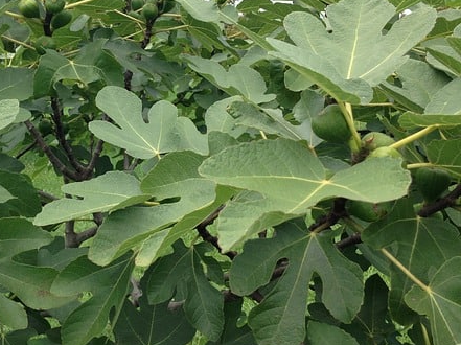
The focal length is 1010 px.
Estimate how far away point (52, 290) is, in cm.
120.0
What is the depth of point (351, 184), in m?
0.947
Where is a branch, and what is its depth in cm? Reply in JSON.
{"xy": [63, 135], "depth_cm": 171.0}
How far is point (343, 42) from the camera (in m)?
1.150
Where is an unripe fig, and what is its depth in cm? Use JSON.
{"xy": [331, 124], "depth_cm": 109.8}
